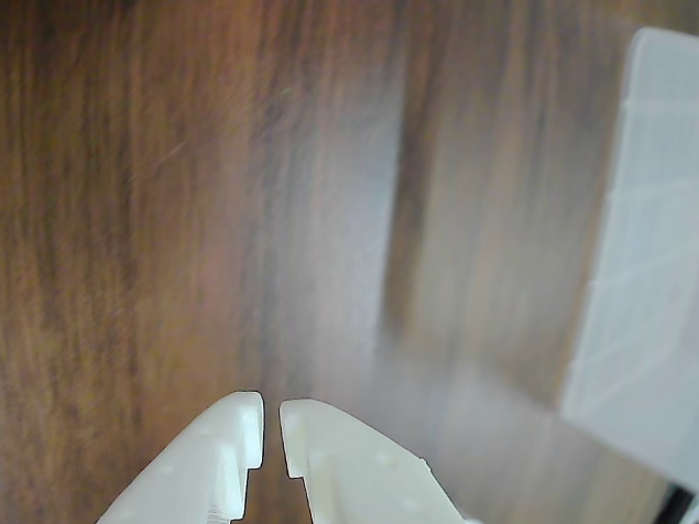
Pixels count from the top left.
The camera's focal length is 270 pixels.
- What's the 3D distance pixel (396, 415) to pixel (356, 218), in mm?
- 155 mm
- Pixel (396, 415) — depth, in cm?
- 21.2 cm
